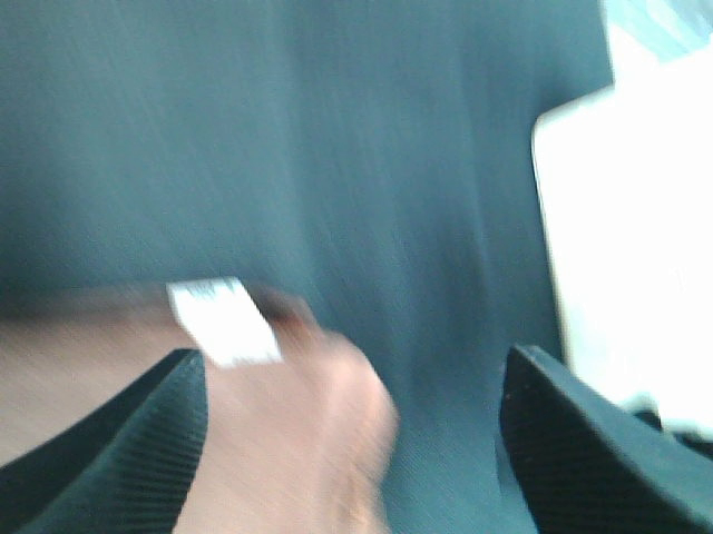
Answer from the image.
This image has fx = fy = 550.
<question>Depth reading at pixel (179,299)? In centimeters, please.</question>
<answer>23.6 centimeters.</answer>
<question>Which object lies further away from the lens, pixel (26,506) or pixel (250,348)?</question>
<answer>Pixel (250,348).</answer>
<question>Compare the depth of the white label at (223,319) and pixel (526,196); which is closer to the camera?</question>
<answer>The white label at (223,319).</answer>
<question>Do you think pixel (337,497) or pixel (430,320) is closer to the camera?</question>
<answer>Pixel (337,497).</answer>
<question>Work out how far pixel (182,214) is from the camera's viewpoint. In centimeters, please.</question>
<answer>24.5 centimeters.</answer>
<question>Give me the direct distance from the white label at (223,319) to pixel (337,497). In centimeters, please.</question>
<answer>10.4 centimeters.</answer>
